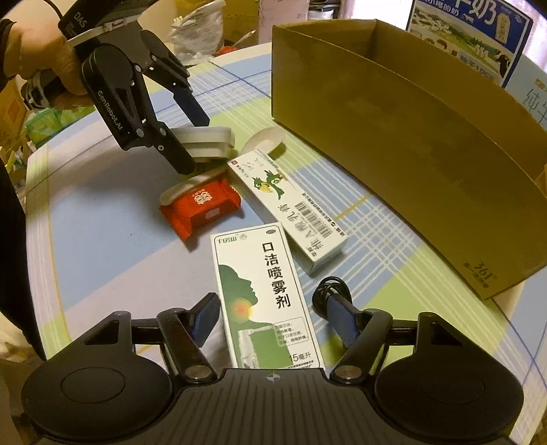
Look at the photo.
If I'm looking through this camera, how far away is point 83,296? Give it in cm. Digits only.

18.4

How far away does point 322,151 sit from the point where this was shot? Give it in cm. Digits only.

28.2

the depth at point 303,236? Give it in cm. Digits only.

19.4

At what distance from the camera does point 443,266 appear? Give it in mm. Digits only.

213

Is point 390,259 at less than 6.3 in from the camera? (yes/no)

No.

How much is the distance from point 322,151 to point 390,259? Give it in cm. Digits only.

14.6

